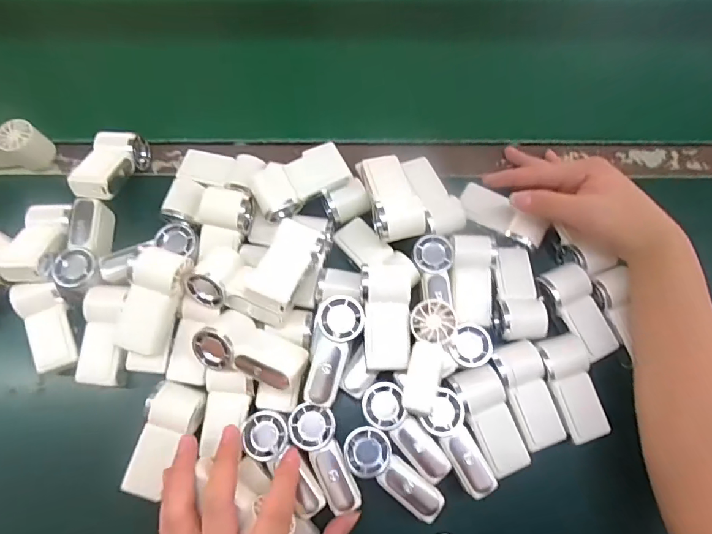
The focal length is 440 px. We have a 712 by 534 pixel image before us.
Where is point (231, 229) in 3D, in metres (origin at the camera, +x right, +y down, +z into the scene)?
(-0.121, -0.036, 0.421)

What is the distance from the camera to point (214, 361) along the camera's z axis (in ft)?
1.24

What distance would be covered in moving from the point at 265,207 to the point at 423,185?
0.552 ft

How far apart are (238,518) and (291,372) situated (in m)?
0.11

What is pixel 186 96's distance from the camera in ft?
2.59

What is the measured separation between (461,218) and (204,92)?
590 mm

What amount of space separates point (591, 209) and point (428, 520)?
301 millimetres

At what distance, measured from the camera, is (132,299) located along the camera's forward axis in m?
0.39

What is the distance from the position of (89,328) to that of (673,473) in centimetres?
51.3

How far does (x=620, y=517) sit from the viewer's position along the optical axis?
41.0cm

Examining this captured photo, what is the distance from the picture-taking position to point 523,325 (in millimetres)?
407

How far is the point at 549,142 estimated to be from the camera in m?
0.53

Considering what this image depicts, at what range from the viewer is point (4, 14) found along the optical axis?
2.159 feet

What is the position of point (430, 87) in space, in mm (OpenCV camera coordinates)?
(147, -354, 861)

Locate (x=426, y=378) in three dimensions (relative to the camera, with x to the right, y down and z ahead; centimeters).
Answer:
(5.7, 9.0, 35.3)

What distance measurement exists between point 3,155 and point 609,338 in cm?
64.0

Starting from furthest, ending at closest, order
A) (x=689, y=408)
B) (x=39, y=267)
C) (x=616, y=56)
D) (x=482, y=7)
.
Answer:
(x=482, y=7)
(x=616, y=56)
(x=39, y=267)
(x=689, y=408)

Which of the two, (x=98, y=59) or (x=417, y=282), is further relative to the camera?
(x=98, y=59)

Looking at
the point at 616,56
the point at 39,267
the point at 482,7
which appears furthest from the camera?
the point at 482,7

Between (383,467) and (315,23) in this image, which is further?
(315,23)

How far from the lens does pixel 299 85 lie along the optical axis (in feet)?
2.72

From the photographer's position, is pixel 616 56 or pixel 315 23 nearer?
pixel 616 56

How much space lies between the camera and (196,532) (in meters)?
0.31
